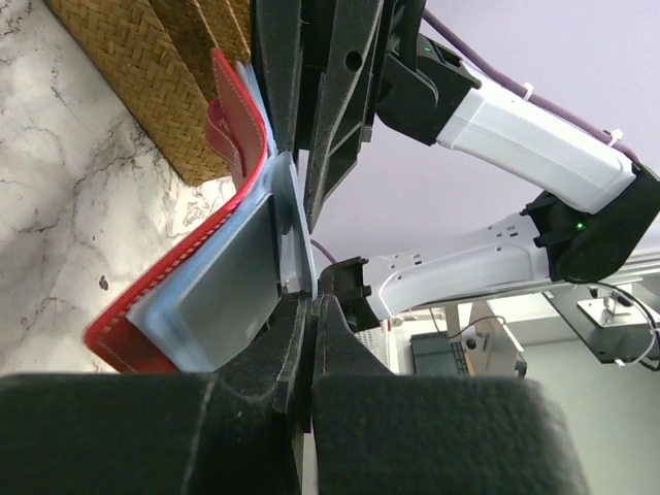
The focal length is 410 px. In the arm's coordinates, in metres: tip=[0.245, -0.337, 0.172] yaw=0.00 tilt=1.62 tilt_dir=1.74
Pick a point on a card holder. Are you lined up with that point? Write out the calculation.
Card holder: at (237, 136)
Going straight down, the gripper lands: left of the picture
Error right in the picture ~ -0.046 m, ignoring height (the point only appears right of the landing spot because of the viewpoint)
Error up in the picture ~ 0.061 m
Picture right, in the arm's axes = (cos(yaw), sin(yaw)) = (cos(0.00), sin(0.00)) = (1.000, 0.000)
Picture up, in the arm's axes = (-sin(yaw), cos(yaw)) = (0.000, 1.000)
Move = error right * picture right + error up * picture up = -0.046 * (1.000, 0.000) + 0.061 * (0.000, 1.000) = (-0.046, 0.061) m
Target = tip + move = (0.245, -0.337) + (-0.046, 0.061) = (0.199, -0.276) m
Length of the move = sqrt((-0.046)**2 + 0.061**2) = 0.076 m
Lined up (within 0.02 m)? 0.076 >= 0.02, so no
